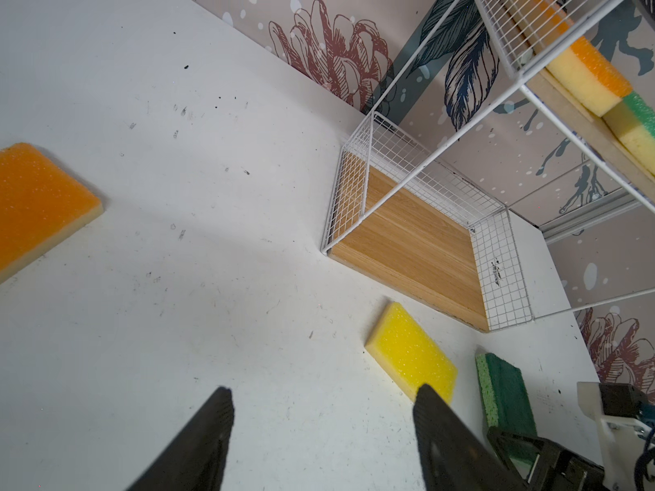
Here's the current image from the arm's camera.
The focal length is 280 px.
Operator: Of the two sideways gaps around the orange sponge at pixel x=8, y=205, is the gap to the left border the larger one?
Robot: no
Operator: Suppose a sound pulse were emitted from the camera. Which would it hit sooner, the orange sponge at pixel x=8, y=205 or the yellow sponge at pixel x=404, y=350?
Robot: the orange sponge
